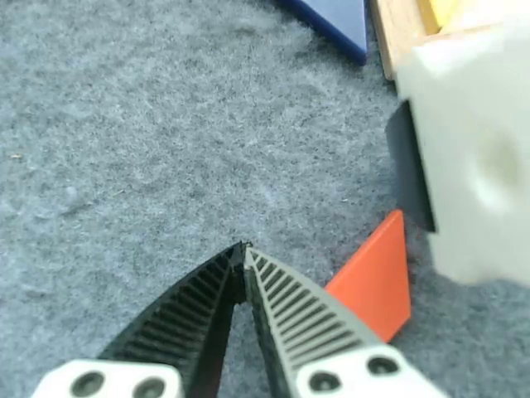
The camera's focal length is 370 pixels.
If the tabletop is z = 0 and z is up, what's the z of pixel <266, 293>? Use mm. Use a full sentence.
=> Pixel <266, 293> is 35 mm above the tabletop.
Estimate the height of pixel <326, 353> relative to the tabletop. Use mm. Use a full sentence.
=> Measured up from the tabletop, pixel <326, 353> is at 54 mm.
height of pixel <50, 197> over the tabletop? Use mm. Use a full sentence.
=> Pixel <50, 197> is 0 mm above the tabletop.
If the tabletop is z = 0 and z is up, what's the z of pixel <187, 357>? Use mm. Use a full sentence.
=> Measured up from the tabletop, pixel <187, 357> is at 52 mm.
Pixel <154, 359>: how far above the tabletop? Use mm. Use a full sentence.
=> Measured up from the tabletop, pixel <154, 359> is at 54 mm.
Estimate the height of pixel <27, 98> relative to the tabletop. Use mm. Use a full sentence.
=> Relative to the tabletop, the height of pixel <27, 98> is 0 mm.
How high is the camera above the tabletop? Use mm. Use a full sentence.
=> The lens's height over the tabletop is 132 mm.
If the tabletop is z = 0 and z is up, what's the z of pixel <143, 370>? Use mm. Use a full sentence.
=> Pixel <143, 370> is 61 mm above the tabletop.
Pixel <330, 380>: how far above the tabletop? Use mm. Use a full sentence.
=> Relative to the tabletop, the height of pixel <330, 380> is 59 mm.
